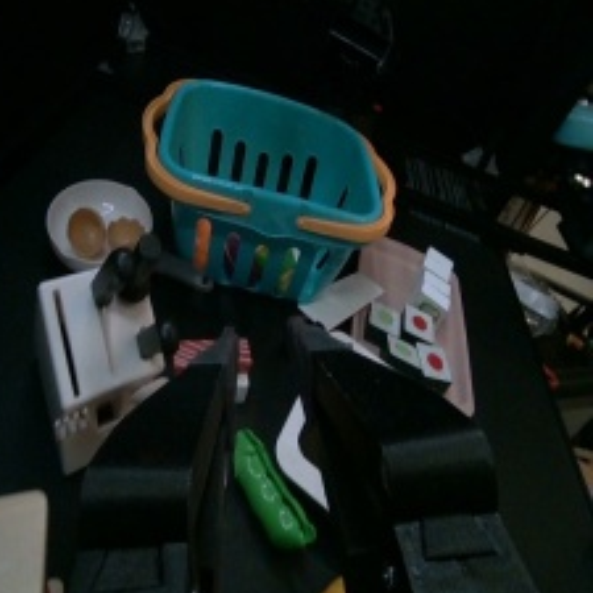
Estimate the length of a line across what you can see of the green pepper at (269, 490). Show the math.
True size ≈ 3.0 cm
Edges: (249, 502), (283, 482)
Size in the image = √((283 − 249)² + (502 − 482)²) = 39 px
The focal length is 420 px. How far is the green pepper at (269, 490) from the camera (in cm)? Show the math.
Depth = focal length × true size ÷ size in the image = 420 × 3.0 ÷ 39 = 32.3 cm
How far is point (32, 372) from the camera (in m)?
0.377
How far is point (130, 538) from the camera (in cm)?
6.9
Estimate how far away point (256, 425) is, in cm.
40.1
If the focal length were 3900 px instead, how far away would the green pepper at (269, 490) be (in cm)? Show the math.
Depth = focal length × true size ÷ size in the image = 3900 × 3.0 ÷ 39 = 300.0 cm
